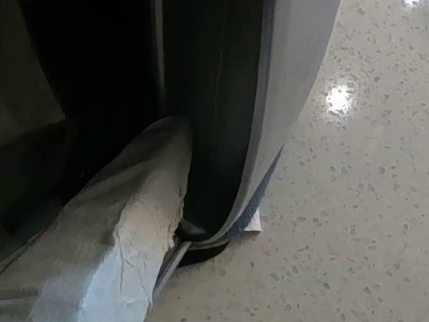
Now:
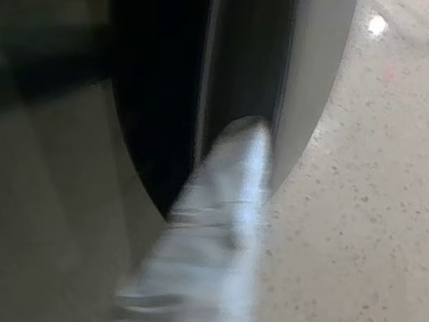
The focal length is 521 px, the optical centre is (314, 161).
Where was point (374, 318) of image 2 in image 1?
out of view
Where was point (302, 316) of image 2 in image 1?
out of view
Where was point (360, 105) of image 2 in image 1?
out of view
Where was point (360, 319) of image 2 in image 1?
out of view
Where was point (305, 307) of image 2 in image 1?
out of view
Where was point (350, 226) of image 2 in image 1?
out of view
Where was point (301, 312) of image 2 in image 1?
out of view
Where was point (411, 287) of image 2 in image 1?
out of view
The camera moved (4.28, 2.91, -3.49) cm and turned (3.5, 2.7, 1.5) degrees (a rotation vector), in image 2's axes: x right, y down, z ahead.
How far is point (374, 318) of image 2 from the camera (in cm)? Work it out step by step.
Same point in image 1: out of view, so can't triangulate
Estimated depth: about 29.2 cm
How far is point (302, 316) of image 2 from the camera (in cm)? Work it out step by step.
Same point in image 1: out of view, so can't triangulate
Estimated depth: about 28.2 cm
